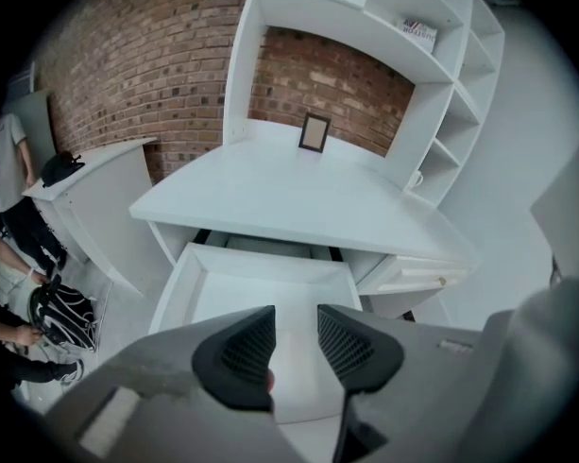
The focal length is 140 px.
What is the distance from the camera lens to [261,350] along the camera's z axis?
0.302 ft

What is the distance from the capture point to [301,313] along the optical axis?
285mm

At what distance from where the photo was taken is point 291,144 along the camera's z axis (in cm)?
57.3

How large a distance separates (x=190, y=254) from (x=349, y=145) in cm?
74.1

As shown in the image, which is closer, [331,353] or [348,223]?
[331,353]

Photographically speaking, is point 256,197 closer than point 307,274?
Yes

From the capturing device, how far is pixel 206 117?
0.535m

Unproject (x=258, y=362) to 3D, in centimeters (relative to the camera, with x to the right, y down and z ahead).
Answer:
(-2.4, 10.1, 8.6)

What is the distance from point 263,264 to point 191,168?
240 millimetres

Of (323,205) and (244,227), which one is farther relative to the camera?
(323,205)

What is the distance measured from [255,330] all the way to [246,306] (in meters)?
0.223

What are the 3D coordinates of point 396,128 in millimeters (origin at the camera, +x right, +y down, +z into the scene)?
(573, -553, 557)

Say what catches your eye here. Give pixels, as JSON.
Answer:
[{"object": "bag", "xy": [65, 314]}, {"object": "brick wall", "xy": [137, 72]}]

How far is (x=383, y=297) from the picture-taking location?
2.755ft

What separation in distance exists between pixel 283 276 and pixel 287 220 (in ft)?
0.575

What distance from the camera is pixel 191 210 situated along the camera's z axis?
15.5cm

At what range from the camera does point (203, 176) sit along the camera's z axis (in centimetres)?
22.2

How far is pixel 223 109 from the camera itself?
519 mm
